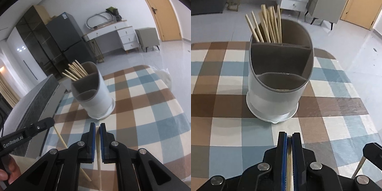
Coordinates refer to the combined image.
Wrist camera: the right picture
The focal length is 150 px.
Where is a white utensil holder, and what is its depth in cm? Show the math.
Pixel: (275, 93)
Edge pixels: (248, 69), (311, 73)
Size in the image = sqrt((311 - 248)**2 + (73 - 69)**2) = 63 px
Real size ~ 10.5 cm
Depth = focal length * real size / size in the image = 150 * 10.5 / 63 = 25.0 cm
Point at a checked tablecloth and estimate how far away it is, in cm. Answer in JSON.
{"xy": [196, 124], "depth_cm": 26.3}
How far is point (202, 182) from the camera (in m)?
0.199
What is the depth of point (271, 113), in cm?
28.0
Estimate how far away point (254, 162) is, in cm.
25.1
